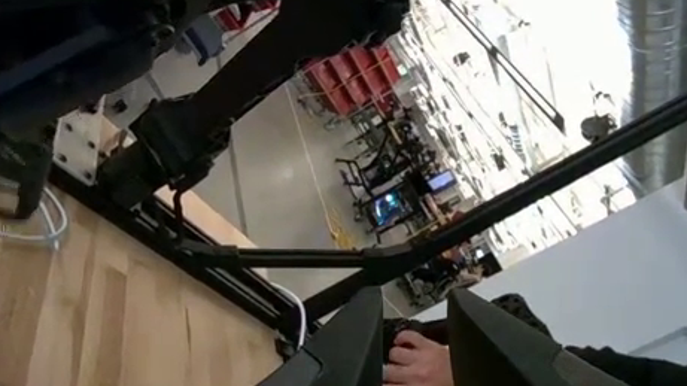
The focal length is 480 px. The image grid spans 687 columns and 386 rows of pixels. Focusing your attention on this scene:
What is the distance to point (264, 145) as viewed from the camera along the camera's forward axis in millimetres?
4185

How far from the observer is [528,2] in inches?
157.58

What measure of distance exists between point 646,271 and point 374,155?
108.44 inches

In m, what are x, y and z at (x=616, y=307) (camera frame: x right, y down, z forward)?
(1.728, 0.726, 2.916)

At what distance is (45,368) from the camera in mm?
387

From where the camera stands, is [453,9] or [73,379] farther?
[453,9]

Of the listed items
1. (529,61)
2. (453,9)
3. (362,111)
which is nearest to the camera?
(529,61)

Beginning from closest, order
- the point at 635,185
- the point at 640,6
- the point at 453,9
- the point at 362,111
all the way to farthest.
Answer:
the point at 640,6, the point at 635,185, the point at 453,9, the point at 362,111

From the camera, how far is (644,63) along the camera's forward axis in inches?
96.73

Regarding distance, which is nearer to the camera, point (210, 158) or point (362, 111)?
point (210, 158)

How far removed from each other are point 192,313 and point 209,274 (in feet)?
0.231

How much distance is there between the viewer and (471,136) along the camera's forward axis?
15.370 feet

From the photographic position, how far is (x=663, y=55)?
7.838 ft

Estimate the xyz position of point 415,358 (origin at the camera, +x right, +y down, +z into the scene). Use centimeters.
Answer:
(8.1, 18.6, 52.9)

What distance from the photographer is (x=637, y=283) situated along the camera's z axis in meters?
2.934

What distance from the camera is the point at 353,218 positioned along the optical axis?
16.169 ft

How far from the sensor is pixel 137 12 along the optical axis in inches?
6.21

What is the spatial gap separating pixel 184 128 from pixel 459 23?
15.311ft

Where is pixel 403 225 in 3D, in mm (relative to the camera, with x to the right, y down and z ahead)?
(598, 331, 4782)

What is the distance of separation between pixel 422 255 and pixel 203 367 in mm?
358

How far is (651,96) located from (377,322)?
3.070 meters

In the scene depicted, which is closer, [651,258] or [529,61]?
[651,258]

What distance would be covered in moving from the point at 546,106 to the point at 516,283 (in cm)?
163.5
